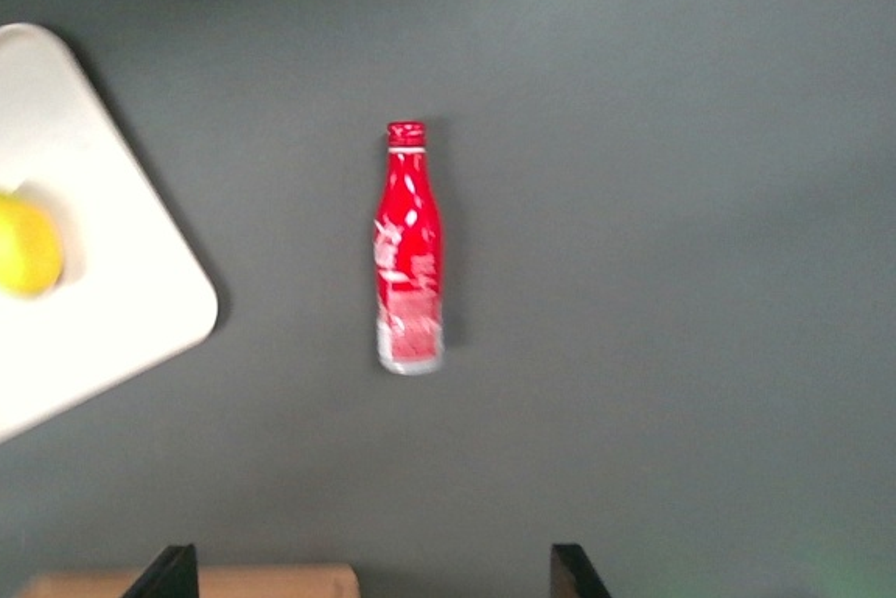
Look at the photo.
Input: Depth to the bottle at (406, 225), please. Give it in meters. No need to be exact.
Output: Approximately 0.43 m.
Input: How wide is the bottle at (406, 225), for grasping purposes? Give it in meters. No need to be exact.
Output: I'd say 0.05 m.
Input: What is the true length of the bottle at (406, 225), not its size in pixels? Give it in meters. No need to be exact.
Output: It's about 0.19 m long.
